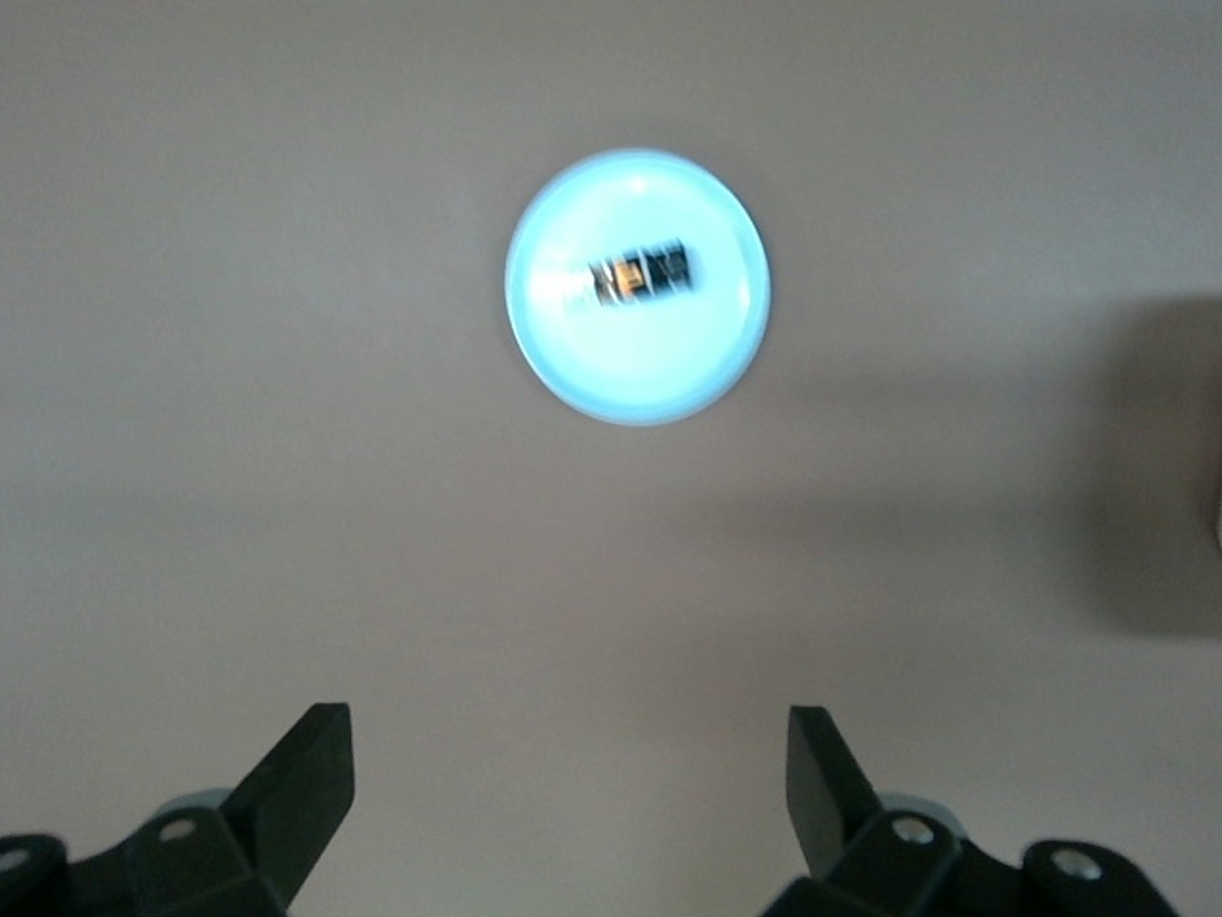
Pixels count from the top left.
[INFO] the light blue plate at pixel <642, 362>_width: 7.4 in.
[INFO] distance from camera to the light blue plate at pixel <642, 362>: 21.6 in.
